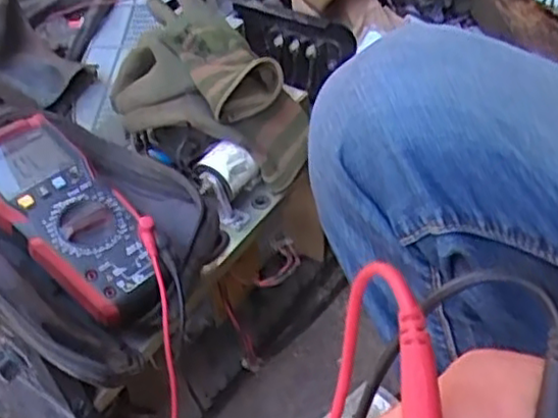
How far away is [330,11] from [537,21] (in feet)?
1.06

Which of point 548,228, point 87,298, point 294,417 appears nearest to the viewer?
point 548,228

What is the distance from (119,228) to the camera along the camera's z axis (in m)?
0.54

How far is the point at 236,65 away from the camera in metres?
0.64

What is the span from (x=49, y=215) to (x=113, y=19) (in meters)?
0.68

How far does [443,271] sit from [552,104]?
10.2cm

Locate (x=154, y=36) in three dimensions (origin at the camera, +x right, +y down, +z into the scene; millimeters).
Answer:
(-115, -160, 655)

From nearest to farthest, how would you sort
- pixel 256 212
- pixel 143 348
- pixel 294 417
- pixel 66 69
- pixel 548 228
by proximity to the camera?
pixel 548 228 → pixel 143 348 → pixel 256 212 → pixel 294 417 → pixel 66 69

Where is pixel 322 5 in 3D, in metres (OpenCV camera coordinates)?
(0.062, -0.290, 1.019)

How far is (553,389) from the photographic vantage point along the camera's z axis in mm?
164

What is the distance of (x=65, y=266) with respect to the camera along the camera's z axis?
20.41 inches

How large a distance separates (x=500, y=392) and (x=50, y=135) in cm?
49.3

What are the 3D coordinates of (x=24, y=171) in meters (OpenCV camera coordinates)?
(-0.199, -0.029, 0.553)

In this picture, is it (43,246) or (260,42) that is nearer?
(43,246)

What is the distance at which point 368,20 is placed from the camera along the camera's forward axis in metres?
1.06

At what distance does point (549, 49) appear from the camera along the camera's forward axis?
106.7cm

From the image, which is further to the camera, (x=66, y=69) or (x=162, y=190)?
(x=66, y=69)

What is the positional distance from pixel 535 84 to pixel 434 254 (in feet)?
0.33

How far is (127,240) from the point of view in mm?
535

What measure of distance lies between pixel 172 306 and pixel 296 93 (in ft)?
0.81

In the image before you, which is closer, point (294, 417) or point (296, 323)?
point (294, 417)

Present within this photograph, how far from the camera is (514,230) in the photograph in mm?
346

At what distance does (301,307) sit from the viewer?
80.3 centimetres
